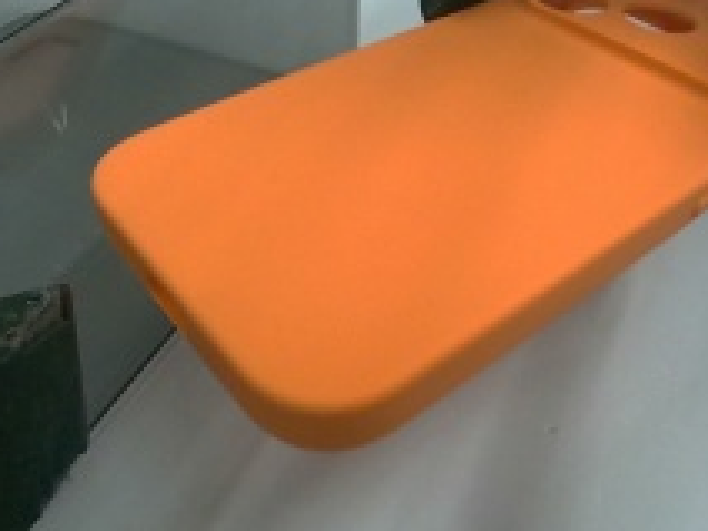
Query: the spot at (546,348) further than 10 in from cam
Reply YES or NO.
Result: NO
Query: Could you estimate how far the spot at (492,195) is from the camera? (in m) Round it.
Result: 0.12 m
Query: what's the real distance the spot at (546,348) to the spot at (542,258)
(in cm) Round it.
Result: 9 cm
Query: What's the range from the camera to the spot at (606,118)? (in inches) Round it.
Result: 5 in
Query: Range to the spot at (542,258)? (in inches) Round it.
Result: 4 in
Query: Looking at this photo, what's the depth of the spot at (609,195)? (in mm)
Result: 122 mm
